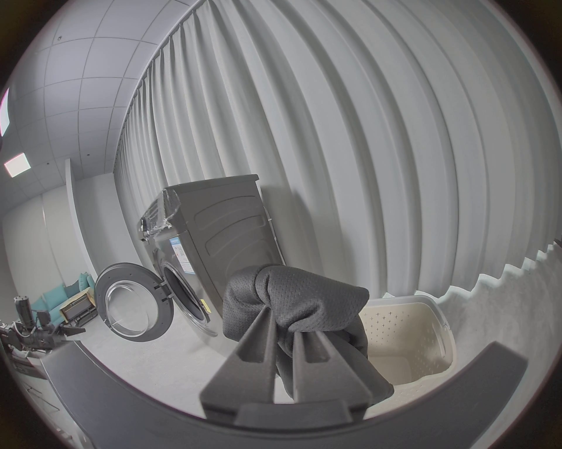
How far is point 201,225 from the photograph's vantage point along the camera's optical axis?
40.0 cm

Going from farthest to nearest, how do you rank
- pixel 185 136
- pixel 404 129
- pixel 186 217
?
pixel 185 136 → pixel 404 129 → pixel 186 217

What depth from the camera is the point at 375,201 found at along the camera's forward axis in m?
0.600

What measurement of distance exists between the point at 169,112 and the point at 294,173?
53.36 inches

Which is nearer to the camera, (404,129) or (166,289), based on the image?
(404,129)

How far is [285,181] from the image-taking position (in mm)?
803

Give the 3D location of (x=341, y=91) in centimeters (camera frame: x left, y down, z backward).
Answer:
(-25.3, -56.0, -49.4)

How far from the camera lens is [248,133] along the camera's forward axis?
2.359 feet

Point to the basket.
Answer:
[410, 333]

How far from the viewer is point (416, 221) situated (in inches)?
20.55

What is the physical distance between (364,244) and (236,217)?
1.927 ft

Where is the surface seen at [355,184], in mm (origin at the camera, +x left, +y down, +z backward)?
(-316, -169, -602)

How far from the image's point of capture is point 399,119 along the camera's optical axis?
17.49 inches

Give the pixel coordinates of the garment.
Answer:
[299, 301]

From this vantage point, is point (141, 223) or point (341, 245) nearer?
point (141, 223)

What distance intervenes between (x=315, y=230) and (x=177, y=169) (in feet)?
4.022

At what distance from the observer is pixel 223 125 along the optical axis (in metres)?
0.791

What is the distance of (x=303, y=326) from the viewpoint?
0.210ft

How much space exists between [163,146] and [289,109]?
4.192ft
